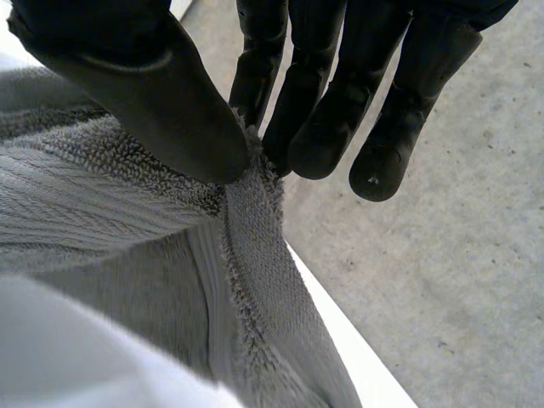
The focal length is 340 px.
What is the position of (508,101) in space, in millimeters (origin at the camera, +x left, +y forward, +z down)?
(-391, 541, -163)

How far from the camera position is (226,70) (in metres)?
0.837

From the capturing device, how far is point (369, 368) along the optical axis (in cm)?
56.0

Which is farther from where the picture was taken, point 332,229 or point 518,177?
point 332,229

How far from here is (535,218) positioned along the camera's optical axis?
51.5cm

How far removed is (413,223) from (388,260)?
0.268 ft

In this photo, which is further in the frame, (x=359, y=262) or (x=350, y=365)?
(x=359, y=262)

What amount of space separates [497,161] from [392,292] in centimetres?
28.6

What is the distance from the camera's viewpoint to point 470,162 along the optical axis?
1.848 feet

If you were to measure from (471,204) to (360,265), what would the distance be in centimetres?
21.9

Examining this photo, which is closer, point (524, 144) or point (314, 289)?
point (524, 144)

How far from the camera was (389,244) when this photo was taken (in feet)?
2.038

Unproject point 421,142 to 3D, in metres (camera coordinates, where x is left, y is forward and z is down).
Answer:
(-0.275, 0.603, -0.106)

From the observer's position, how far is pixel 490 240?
543mm

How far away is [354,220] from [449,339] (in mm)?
259

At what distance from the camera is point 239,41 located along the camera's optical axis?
0.824m

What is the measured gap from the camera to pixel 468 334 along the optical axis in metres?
0.550

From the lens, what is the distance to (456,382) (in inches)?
21.86

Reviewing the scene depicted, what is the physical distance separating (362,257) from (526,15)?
19.02 inches

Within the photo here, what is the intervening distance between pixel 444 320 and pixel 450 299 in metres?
0.036

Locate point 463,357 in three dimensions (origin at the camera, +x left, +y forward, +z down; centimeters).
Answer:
(-32.4, 55.2, 26.0)
